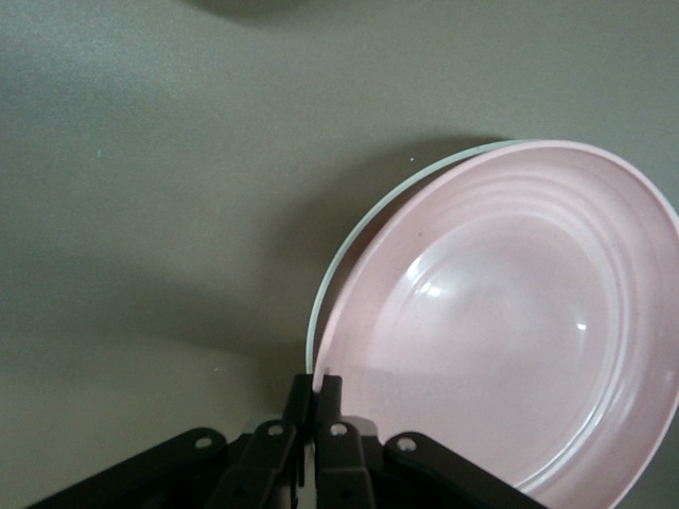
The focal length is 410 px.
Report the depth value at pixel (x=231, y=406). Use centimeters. about 21.4 centimeters
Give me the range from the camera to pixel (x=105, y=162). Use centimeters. about 17.8 centimeters
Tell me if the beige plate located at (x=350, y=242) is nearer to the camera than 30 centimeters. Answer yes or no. yes
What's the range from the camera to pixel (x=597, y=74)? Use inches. about 7.6 inches
